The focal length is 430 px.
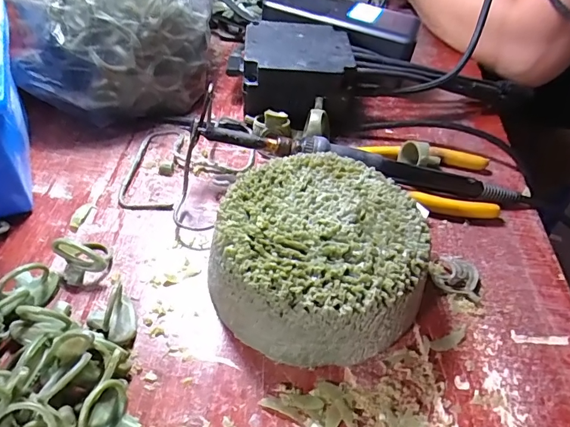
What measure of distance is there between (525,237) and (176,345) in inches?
8.45

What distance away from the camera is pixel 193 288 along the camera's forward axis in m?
0.223

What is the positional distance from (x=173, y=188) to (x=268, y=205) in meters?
0.093

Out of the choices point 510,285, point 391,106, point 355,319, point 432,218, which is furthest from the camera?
point 391,106

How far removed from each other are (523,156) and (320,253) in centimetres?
54.1

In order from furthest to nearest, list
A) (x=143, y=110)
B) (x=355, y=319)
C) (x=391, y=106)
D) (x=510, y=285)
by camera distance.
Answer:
1. (x=391, y=106)
2. (x=143, y=110)
3. (x=510, y=285)
4. (x=355, y=319)

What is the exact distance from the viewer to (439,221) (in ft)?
0.888

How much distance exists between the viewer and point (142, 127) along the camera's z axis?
1.038 feet

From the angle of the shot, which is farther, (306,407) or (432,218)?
(432,218)

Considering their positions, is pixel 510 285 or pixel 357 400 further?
pixel 510 285

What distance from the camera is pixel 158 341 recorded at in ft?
0.664

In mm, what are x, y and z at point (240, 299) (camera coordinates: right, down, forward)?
(-20, 38, 192)

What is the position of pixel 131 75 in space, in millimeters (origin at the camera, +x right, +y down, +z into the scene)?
(-102, -92, 289)

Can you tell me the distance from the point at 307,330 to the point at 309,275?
0.077ft

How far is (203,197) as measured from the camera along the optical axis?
26.8 centimetres

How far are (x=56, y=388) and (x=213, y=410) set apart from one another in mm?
62

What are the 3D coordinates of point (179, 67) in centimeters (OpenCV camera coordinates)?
(-7.5, -10.4, 30.9)

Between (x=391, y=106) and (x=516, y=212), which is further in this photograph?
(x=391, y=106)

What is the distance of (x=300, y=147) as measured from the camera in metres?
0.263

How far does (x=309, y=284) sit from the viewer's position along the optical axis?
0.589 ft

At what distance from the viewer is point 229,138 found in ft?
0.856

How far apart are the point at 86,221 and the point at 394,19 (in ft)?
0.922

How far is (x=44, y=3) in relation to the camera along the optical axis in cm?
25.5
